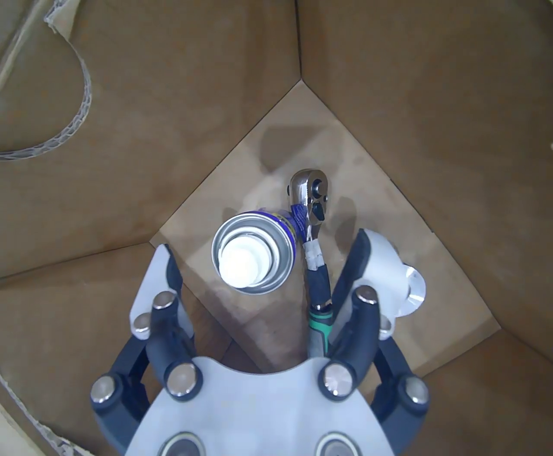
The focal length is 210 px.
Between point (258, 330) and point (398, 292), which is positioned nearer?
point (398, 292)

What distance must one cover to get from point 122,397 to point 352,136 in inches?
8.12

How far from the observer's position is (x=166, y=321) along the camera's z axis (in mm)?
75

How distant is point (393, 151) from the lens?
13.7cm

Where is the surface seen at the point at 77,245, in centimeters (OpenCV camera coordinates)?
(-13.8, 1.5, 14.3)

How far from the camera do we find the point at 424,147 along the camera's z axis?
10.6 centimetres

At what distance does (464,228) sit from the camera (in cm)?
12.8

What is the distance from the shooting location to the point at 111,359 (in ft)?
0.439

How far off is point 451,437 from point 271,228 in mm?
203

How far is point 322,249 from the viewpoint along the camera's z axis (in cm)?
19.3

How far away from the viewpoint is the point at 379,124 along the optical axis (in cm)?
12.7

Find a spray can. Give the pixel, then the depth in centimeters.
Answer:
(252, 254), 9.7 centimeters

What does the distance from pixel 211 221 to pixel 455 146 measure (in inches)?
7.49

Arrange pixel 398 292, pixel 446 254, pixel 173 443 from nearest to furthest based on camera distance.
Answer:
pixel 173 443 < pixel 398 292 < pixel 446 254

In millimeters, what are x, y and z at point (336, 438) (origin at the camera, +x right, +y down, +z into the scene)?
(16, 50, 46)

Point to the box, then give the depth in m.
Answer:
[412,242], 0.178 m

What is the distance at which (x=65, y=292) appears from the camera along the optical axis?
5.39 inches

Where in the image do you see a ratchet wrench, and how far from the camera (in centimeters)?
(309, 194), 14.7 centimeters

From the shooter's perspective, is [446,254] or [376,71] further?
[446,254]
